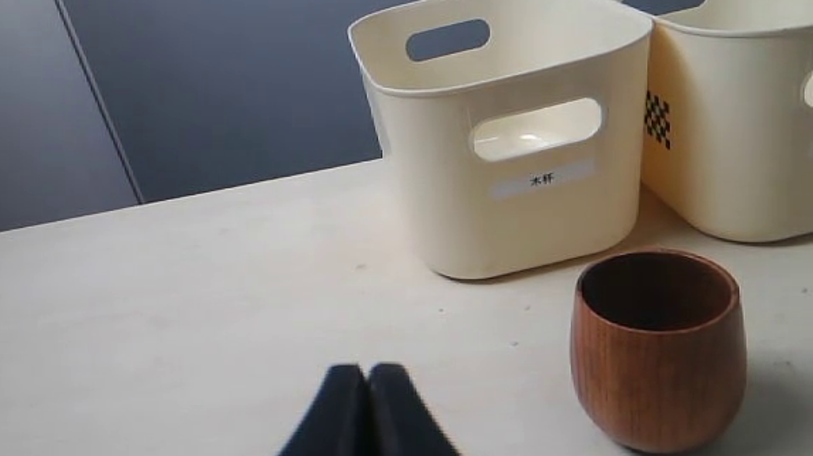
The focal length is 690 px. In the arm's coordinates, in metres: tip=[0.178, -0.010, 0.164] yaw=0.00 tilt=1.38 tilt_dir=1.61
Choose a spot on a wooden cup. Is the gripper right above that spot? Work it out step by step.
Wooden cup: pixel (656, 349)
Going straight down, the gripper lands: below the picture
Error right in the picture ≈ 0.107 m
Error up in the picture ≈ 0.148 m
Picture right, in the arm's axes = (cos(yaw), sin(yaw)) = (cos(0.00), sin(0.00)) = (1.000, 0.000)
Picture up, in the arm's axes = (-sin(yaw), cos(yaw)) = (0.000, 1.000)
Move = error right × picture right + error up × picture up = 0.107 × (1.000, 0.000) + 0.148 × (0.000, 1.000) = (0.107, 0.148) m
New position = tip + move = (0.178, -0.010) + (0.107, 0.148) = (0.285, 0.138) m
Distance to move = √(0.107² + 0.148²) = 0.183 m
Lined up (within 0.02 m)? 0.183 ≥ 0.02, so no
